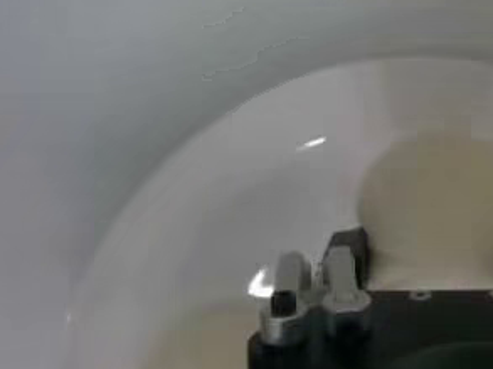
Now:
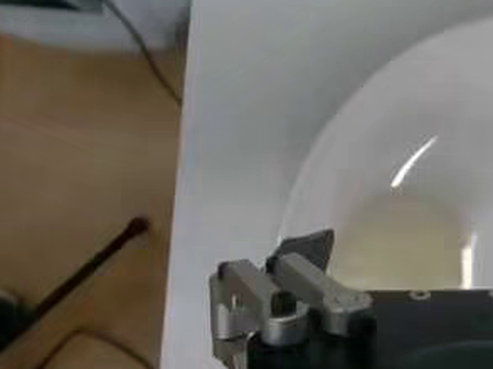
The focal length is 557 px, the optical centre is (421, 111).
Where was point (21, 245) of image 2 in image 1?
out of view
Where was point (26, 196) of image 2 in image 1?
out of view
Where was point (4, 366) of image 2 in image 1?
out of view
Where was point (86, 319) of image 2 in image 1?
out of view
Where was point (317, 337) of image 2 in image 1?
on the gripper
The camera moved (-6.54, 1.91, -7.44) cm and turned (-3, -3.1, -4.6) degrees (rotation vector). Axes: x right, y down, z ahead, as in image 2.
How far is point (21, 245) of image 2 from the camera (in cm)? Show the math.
Match in image 1: out of view, so can't triangulate
Depth ≈ 104.2 cm
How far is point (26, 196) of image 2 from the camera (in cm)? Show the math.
Match in image 1: out of view, so can't triangulate
Depth ≈ 103.8 cm
